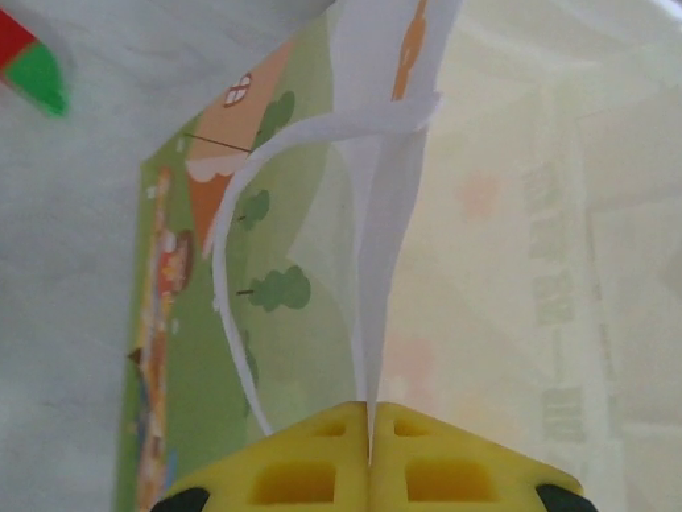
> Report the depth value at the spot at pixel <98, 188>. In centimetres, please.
Estimated at 36.8 cm.
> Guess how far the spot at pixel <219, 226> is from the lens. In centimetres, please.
The camera is 13.2 cm from the spot at pixel <219, 226>.
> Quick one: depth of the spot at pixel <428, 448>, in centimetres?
About 7.2 cm.
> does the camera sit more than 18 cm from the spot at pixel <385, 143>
No.
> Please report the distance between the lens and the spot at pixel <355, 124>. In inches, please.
It's 3.2 in away.
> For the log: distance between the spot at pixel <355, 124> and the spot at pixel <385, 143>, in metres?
Around 0.007 m.
